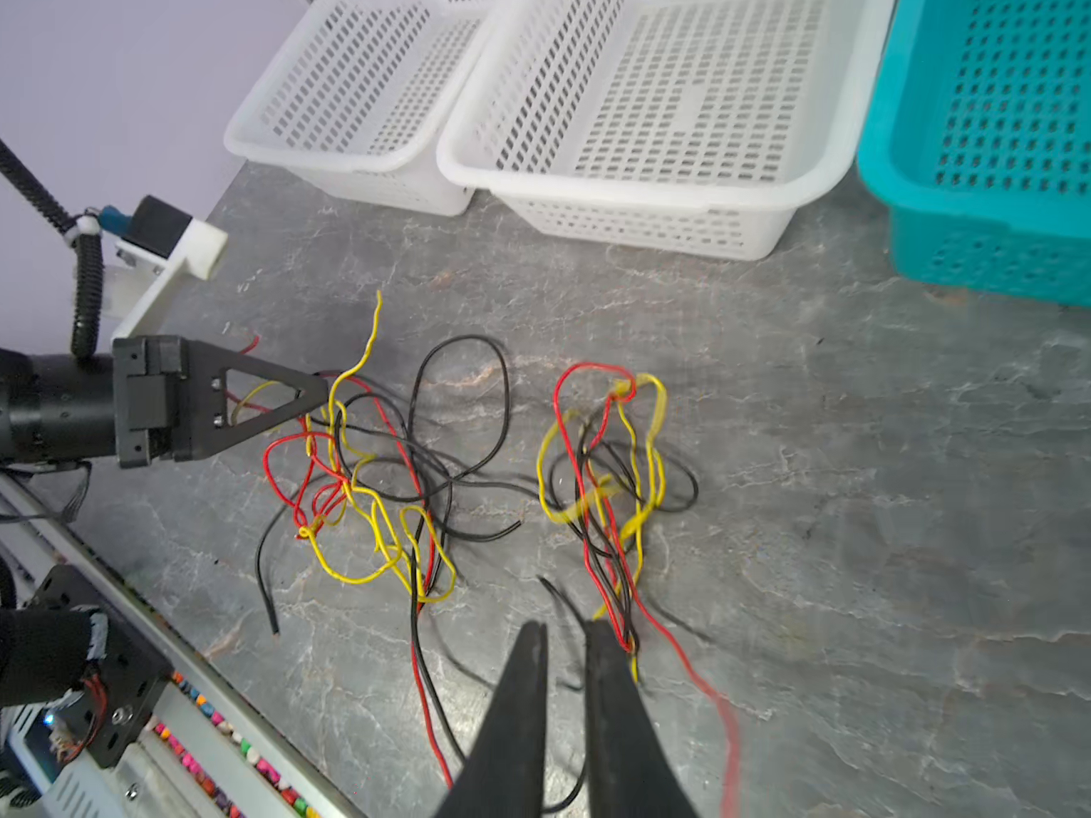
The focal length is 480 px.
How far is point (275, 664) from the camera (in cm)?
34.9
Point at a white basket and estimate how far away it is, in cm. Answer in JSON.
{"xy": [658, 115], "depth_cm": 42.2}
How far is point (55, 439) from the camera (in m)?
0.256
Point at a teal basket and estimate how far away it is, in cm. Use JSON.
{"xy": [1052, 139], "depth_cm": 30.6}
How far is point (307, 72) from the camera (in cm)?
50.7
